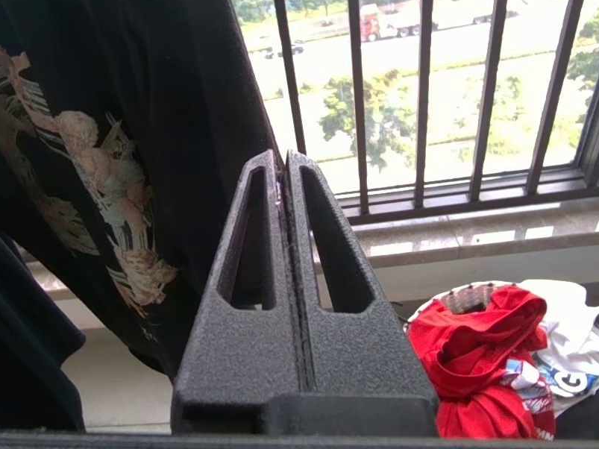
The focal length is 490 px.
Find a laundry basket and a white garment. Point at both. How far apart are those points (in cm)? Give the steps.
Laundry basket: pixel (469, 294), depth ≈ 96.5 cm
White garment: pixel (572, 362), depth ≈ 81.9 cm
Gap across the image ≈ 13.6 cm
Depth gap = 96.5 - 81.9 = 14.6 cm
Distance = sqrt(gap across the image^2 + depth gap^2) = sqrt(13.6^2 + 14.6^2) = 20.0 cm
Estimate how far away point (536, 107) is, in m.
1.02
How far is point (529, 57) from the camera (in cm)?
93.8
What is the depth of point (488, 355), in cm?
82.2
